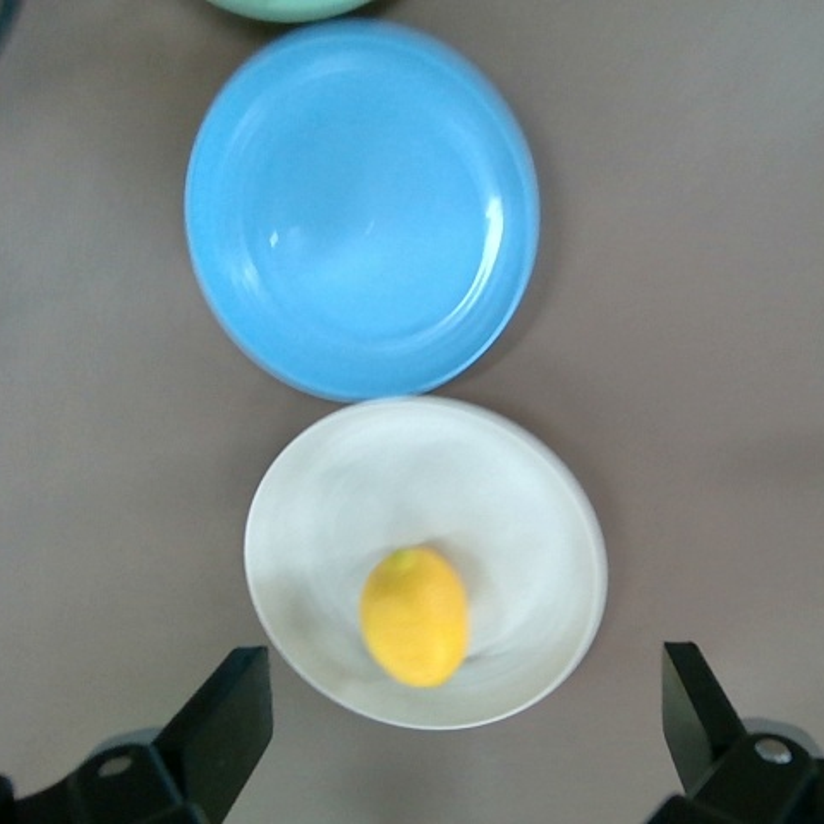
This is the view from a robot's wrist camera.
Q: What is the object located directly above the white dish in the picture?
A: It is a round blue plate.
Q: In the approach direction, what's the distance between the fingertips and the lemon @ <416, 615>? (in cm) Round it. Spell it out.
A: Twenty-two centimetres.
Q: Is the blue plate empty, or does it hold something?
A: The blue plate is empty.
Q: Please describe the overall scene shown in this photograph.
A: The photograph shows a blue plate and a white dish arranged on a plain greyish-brown surface, with a yellow lemon resting in the white dish. Part of a pale green object is visible at the top edge. Two dark gripper fingers extend into view from the lower corners.
